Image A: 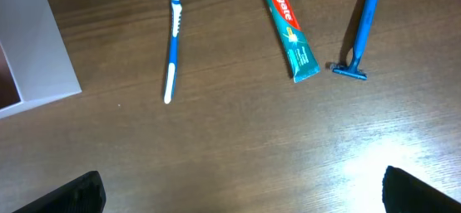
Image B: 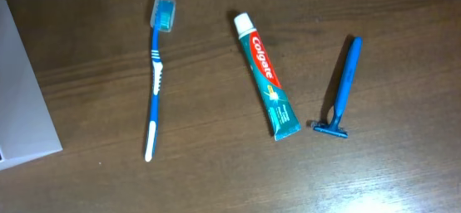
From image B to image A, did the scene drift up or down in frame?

up

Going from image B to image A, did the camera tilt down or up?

down

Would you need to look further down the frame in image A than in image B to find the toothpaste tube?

no

